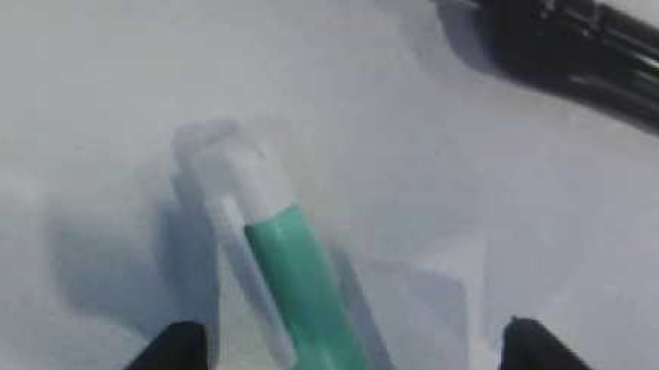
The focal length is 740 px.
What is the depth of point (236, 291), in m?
0.126
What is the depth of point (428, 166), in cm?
12.5
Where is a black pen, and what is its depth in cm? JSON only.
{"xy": [564, 42], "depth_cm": 11.5}
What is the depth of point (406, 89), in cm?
12.2
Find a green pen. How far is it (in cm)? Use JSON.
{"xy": [256, 212], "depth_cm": 11.4}
